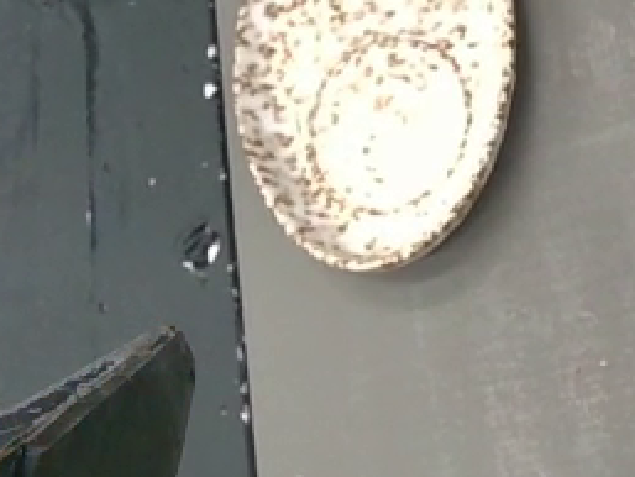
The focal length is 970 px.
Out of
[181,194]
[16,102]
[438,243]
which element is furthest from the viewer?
[16,102]

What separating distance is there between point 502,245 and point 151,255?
0.14 meters

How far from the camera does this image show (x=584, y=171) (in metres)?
0.32

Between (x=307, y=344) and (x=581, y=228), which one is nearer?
(x=581, y=228)

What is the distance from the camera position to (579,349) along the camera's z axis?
1.008ft

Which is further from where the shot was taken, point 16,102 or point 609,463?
point 16,102

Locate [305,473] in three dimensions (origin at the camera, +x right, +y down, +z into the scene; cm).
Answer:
(-0.3, 8.2, 34.5)

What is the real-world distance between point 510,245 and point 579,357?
4.5cm

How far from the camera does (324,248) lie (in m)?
0.34

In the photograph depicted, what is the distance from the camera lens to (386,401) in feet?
1.10

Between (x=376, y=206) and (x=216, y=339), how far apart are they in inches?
3.14

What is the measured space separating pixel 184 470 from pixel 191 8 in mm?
188

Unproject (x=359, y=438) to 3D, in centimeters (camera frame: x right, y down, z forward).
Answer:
(1.5, 6.9, 33.8)

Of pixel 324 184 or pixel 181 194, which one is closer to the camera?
pixel 324 184

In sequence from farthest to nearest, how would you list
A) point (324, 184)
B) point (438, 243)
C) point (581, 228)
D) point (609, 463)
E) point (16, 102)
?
point (16, 102)
point (324, 184)
point (438, 243)
point (581, 228)
point (609, 463)

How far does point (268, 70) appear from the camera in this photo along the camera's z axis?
38.4 cm

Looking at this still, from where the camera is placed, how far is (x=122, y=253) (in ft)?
1.32

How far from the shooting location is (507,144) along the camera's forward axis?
1.101 feet

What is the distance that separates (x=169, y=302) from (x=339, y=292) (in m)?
0.07

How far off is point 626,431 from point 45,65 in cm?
29.5

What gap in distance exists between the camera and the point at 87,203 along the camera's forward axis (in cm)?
41.5

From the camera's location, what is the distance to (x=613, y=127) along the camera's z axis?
318mm

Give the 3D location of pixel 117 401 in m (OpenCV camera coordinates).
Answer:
(-0.024, 0.020, 0.124)
